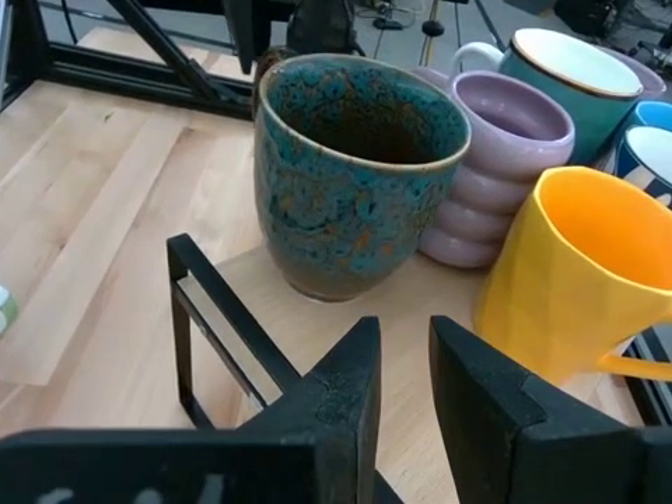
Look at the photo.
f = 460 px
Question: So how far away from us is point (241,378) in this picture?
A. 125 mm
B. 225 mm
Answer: B

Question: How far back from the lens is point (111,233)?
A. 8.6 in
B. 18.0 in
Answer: B

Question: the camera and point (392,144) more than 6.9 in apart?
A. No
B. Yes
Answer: B

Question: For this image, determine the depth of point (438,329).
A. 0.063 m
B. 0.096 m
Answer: B

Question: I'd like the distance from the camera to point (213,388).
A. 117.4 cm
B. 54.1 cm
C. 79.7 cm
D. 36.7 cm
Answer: D

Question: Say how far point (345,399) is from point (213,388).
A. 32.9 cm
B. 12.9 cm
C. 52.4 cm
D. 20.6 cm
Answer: A

